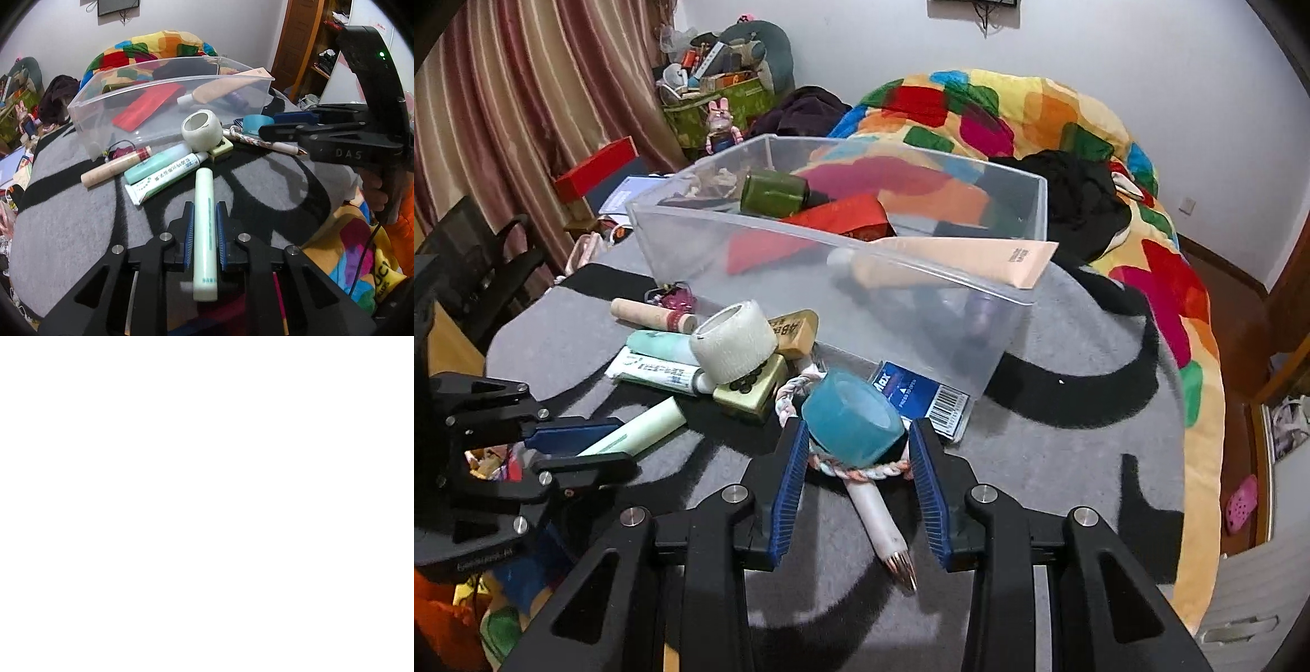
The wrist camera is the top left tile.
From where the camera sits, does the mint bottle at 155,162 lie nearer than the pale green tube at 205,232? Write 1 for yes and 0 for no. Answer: 0
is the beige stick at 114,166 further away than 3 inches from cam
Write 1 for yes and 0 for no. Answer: 1
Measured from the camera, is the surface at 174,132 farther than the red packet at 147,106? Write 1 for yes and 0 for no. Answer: 1
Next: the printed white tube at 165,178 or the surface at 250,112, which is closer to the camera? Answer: The printed white tube at 165,178 is nearer.
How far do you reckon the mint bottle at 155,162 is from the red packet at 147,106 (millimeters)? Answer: ~63 millimeters
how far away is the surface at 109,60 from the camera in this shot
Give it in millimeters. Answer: Roughly 545 millimeters from the viewpoint.
